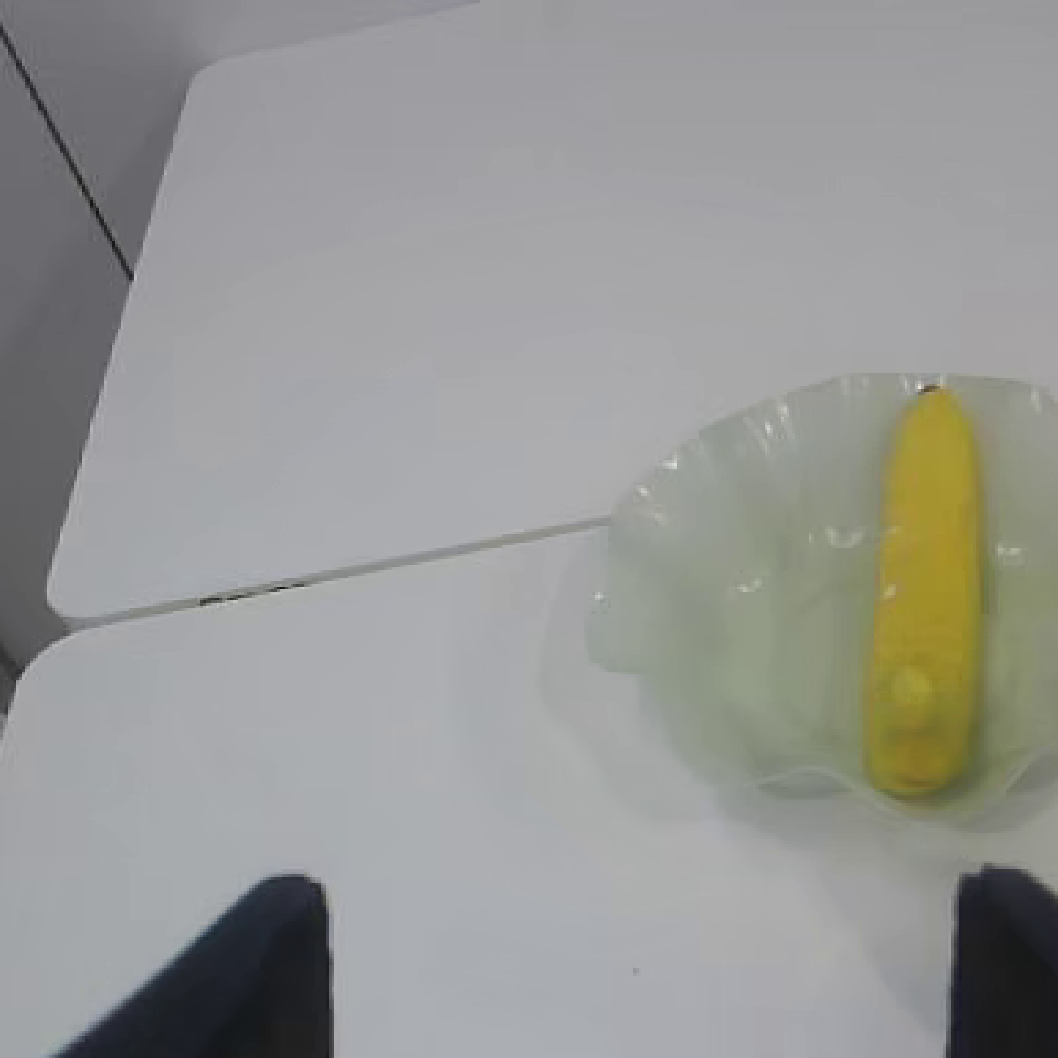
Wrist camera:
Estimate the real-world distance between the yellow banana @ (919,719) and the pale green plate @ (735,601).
Roughly 153 millimeters

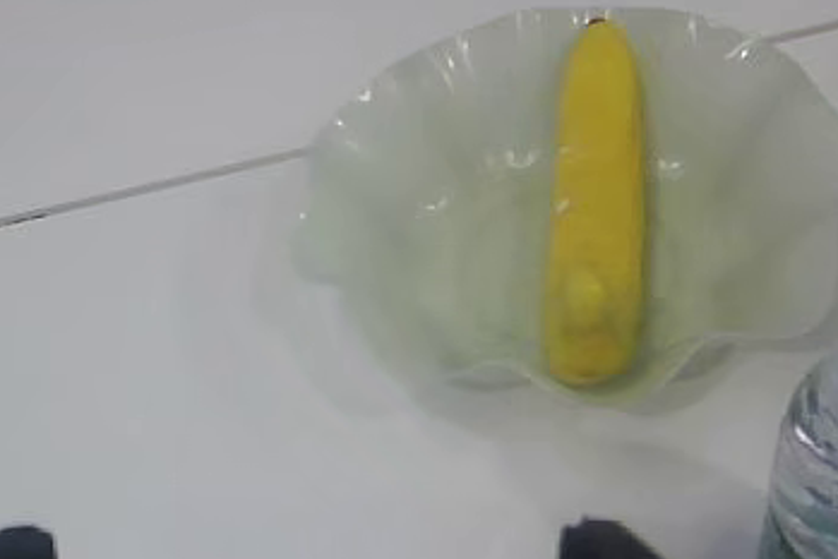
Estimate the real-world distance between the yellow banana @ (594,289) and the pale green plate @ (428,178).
Roughly 162 millimeters

